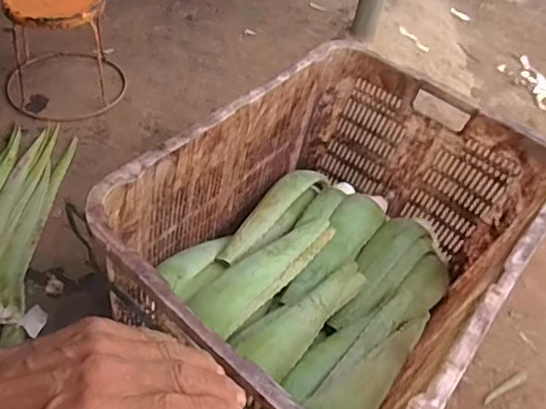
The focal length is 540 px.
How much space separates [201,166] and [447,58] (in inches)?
43.25

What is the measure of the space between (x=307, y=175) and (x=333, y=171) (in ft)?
0.312

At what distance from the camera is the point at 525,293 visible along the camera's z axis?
1.212 m

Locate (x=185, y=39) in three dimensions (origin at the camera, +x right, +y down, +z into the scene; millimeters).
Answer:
(-241, -453, 1436)

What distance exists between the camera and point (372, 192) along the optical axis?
114.3cm

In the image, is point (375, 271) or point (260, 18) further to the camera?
point (260, 18)

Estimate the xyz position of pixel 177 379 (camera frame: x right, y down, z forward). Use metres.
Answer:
(-0.053, 0.093, 0.290)

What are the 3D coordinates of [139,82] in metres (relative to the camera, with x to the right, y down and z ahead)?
(-0.333, -0.303, 1.292)

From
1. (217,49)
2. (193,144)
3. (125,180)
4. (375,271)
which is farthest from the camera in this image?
(217,49)

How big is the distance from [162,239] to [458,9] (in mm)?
1488

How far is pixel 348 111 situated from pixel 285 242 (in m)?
0.312

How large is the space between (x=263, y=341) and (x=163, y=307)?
25.3 centimetres

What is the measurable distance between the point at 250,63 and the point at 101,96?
0.416 m

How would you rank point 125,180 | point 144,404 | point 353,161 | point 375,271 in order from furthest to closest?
point 353,161 > point 375,271 > point 125,180 > point 144,404

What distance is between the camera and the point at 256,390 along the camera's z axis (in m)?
0.558

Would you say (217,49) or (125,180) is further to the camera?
(217,49)

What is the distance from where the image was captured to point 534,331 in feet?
3.773

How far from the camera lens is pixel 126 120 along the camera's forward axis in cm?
120.0

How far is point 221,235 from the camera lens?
3.363 feet

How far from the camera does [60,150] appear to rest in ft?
3.566

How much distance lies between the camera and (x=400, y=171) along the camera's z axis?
109.1cm

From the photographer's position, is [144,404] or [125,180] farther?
[125,180]

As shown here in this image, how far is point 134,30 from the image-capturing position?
141.4 centimetres
